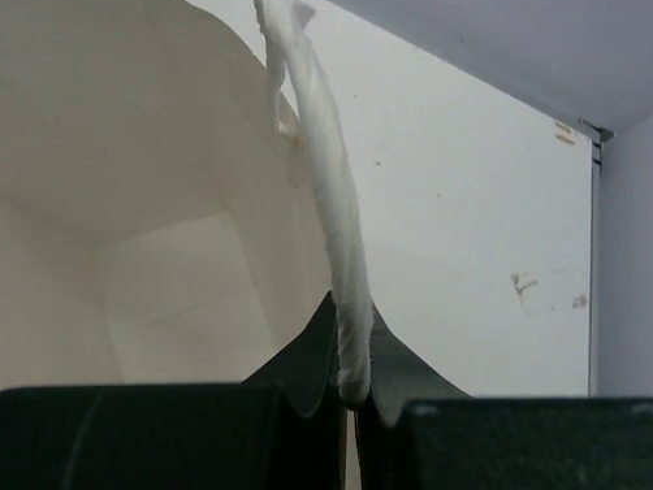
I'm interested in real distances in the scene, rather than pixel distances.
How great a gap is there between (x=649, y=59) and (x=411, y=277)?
0.409 metres

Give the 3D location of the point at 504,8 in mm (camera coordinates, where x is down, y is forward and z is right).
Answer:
(-279, 581, 209)

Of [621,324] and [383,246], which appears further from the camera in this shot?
[621,324]

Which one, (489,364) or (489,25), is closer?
(489,364)

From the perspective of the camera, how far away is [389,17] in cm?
61.8

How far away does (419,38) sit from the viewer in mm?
624

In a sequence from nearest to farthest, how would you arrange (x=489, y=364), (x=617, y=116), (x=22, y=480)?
(x=22, y=480) < (x=489, y=364) < (x=617, y=116)

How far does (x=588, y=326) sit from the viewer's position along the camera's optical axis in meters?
0.560

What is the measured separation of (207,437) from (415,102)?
1.936ft

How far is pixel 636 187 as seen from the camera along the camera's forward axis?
63.4 cm

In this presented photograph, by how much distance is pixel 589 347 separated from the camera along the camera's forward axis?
55.4 centimetres

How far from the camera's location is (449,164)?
568 mm

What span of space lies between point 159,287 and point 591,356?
457 mm

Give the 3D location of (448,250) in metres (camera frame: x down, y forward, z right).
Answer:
(0.005, 0.529, 0.127)

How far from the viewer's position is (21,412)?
3.5 centimetres

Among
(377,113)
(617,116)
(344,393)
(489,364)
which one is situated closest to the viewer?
(344,393)

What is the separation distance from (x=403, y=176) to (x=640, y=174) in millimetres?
337

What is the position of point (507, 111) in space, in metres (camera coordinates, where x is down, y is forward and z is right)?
(-0.170, 0.633, 0.231)

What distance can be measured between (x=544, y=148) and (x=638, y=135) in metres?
0.153

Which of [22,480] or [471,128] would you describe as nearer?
[22,480]

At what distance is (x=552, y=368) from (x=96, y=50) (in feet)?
1.629

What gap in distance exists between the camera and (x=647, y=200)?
1.998ft

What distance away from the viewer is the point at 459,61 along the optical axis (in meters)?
0.635
